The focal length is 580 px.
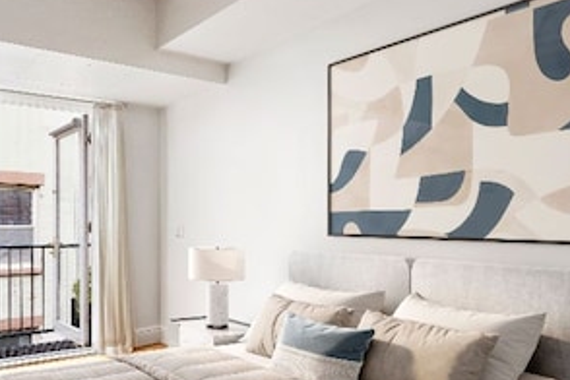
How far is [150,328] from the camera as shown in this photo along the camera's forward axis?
5.83 metres

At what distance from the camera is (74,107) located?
218 inches

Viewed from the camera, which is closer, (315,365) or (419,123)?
(315,365)

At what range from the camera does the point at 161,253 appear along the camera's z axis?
5910mm

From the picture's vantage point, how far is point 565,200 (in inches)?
104

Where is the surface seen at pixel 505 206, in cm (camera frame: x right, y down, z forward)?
(105, 9, 285)

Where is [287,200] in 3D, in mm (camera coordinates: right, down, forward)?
(16, 86, 4266)

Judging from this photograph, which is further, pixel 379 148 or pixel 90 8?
pixel 90 8

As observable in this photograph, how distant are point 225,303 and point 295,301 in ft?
3.64

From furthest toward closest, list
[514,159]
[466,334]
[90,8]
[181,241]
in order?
[181,241], [90,8], [514,159], [466,334]

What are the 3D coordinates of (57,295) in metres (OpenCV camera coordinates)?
(-2.66, 1.24, 6.64)

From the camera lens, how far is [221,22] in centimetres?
397

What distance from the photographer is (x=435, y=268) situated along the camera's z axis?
3066 mm

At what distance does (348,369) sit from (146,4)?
10.6ft

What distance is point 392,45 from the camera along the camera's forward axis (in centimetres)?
344

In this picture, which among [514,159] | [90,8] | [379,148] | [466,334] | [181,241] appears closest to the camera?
[466,334]

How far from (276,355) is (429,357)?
766 millimetres

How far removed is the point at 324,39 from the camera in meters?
3.96

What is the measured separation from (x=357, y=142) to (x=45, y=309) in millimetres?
4969

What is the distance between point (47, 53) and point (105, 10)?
0.53m

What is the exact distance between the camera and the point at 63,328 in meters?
6.46

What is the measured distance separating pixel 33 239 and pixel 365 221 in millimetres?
5381

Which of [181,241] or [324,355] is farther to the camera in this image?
[181,241]
